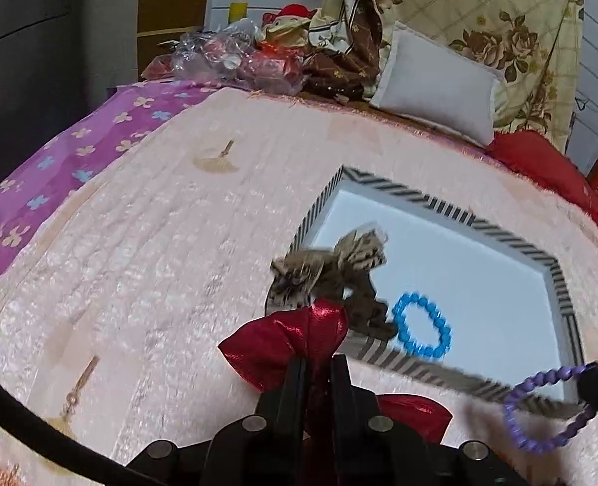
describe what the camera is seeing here A black gripper holds a shiny red bow over a pale pink bedspread, near a striped-rim tray with beaded bracelets and a brown scrunched fabric item, with pillows and plastic bags at the back.
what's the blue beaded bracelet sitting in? the white tray with the striped rim
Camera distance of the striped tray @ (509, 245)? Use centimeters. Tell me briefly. Roughly 34.1 cm from the viewpoint.
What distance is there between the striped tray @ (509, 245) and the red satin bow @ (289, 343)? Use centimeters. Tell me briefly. Around 36.3 cm.
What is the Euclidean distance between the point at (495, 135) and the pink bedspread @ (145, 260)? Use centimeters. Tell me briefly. Just about 103.2 cm.
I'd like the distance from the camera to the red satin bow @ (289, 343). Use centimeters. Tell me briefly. Maybe 11.9 cm.
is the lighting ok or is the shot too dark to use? It's indoor light and a bit soft, but bright enough to make out the main items.
